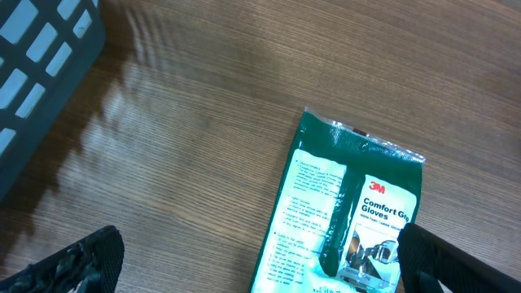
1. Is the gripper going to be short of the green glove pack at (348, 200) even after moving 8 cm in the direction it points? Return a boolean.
true
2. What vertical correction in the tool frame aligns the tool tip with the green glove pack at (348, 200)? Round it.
down 8 cm
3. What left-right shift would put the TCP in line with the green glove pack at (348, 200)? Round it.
right 8 cm
